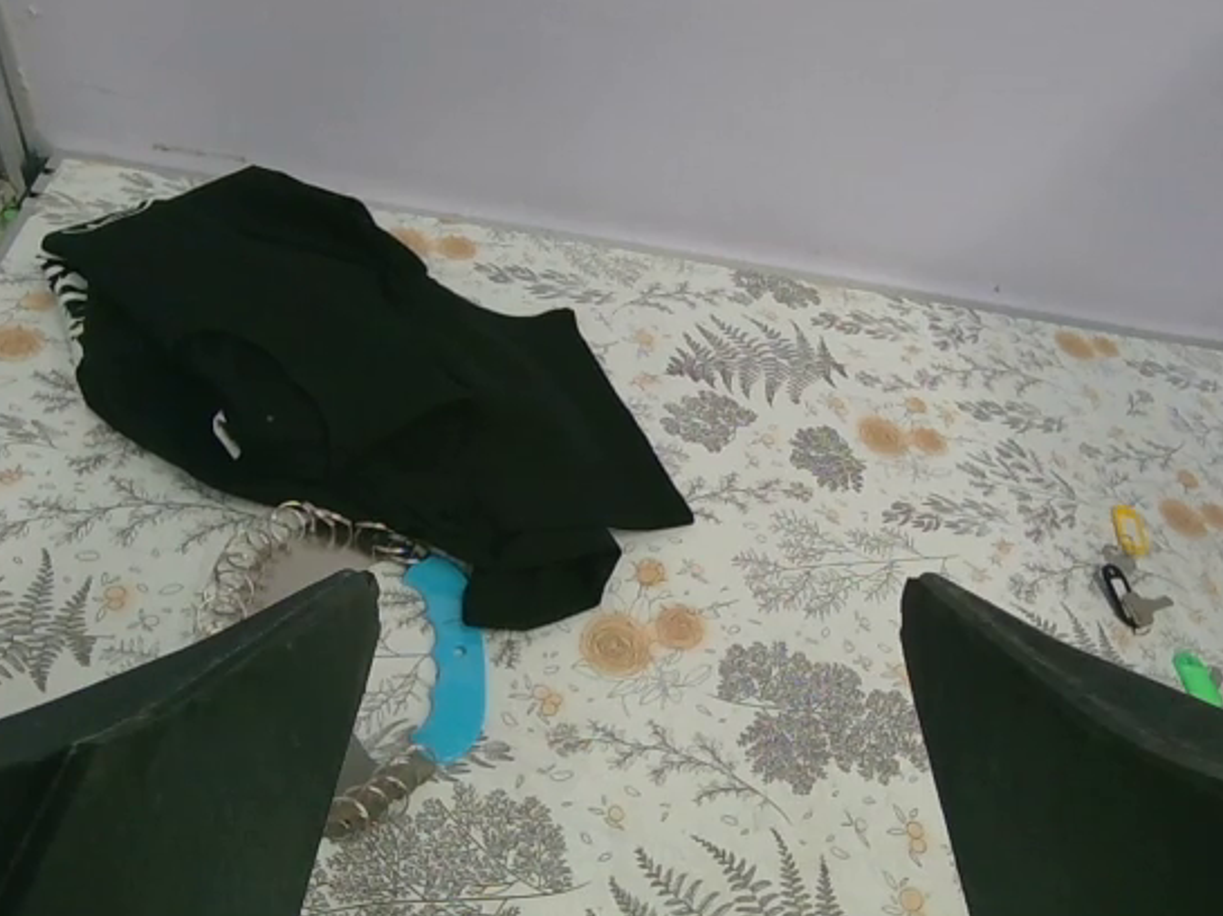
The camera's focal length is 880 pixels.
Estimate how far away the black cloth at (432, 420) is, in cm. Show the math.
Real size ≈ 36.0 cm
Edge pixels: (74, 228), (634, 529)
Size in pixels = √((634 - 74)² + (529 - 228)²) = 636 px
Distance from the camera = focal length · real size / size in pixels = 880 · 36.0 / 636 = 49.8 cm
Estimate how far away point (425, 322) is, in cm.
54.9
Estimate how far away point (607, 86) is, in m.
0.634
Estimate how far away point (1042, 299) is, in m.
0.849
